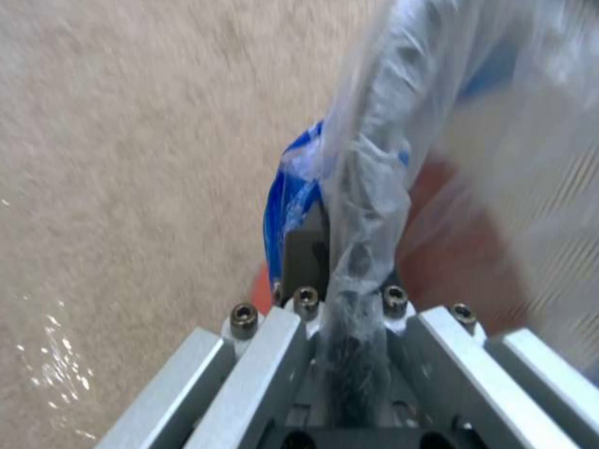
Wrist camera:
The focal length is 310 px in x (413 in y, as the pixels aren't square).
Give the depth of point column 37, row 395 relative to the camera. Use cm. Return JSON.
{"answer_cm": 28.0}
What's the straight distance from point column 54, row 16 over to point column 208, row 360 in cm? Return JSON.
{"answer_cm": 44.6}
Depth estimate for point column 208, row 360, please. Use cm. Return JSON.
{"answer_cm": 7.8}
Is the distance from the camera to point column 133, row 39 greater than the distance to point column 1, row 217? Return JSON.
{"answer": true}
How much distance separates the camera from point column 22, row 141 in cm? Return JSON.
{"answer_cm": 32.6}
